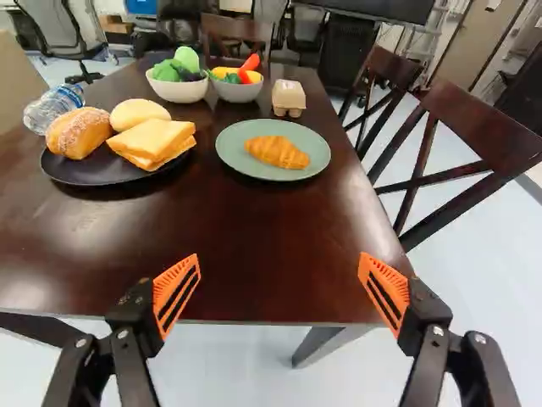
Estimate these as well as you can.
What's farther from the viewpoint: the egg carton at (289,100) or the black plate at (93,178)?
That would be the egg carton.
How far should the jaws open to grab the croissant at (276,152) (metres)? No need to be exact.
Something like 0.06 metres.
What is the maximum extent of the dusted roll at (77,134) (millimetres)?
It's about 125 millimetres long.
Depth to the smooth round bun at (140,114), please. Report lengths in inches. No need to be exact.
It's about 16 inches away.
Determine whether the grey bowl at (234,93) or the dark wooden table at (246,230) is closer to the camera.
the dark wooden table
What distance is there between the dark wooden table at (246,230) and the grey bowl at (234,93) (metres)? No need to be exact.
Estimated: 0.47 metres.
